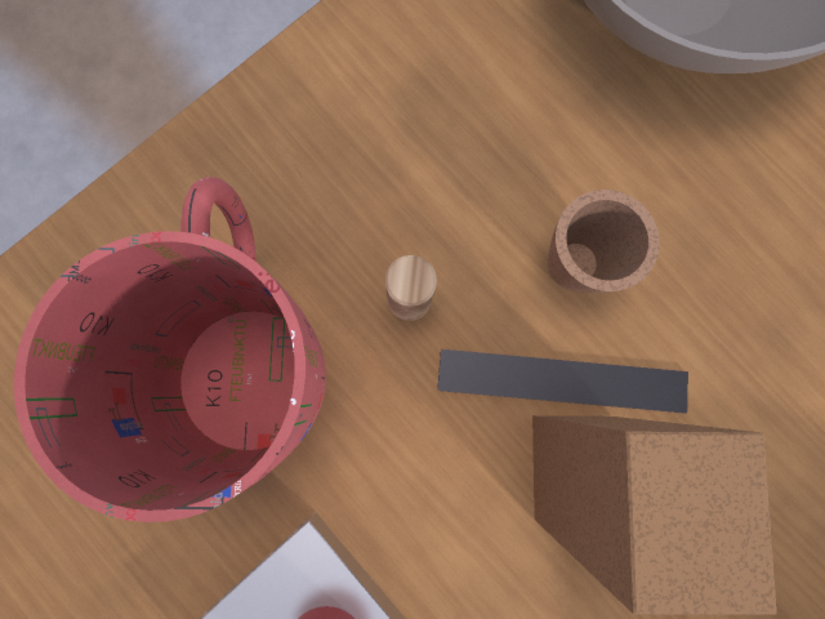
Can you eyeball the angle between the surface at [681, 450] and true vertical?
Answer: ~90 degrees.
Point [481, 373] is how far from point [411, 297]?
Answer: ~71 millimetres.
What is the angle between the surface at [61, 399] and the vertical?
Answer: ~1 degree.
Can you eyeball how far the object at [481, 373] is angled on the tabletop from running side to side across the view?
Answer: ~5 degrees.
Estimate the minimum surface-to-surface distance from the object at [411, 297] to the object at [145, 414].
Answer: ~36 millimetres.
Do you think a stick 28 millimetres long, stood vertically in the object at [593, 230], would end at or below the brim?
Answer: Yes.
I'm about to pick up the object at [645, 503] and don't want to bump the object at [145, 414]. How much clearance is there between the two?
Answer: ~100 millimetres.
